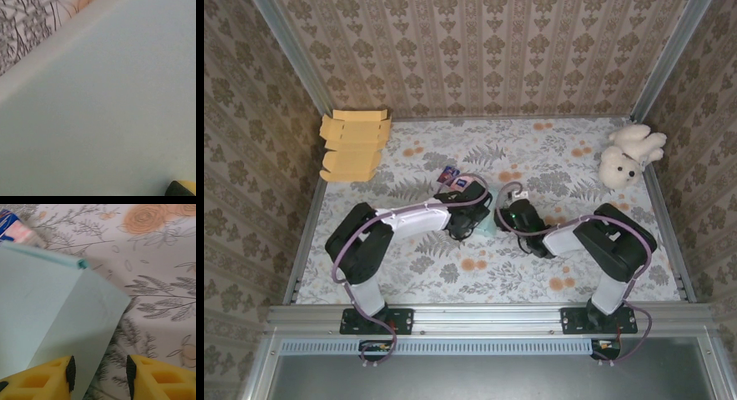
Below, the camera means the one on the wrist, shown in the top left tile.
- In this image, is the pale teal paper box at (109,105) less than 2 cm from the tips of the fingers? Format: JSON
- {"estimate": false}
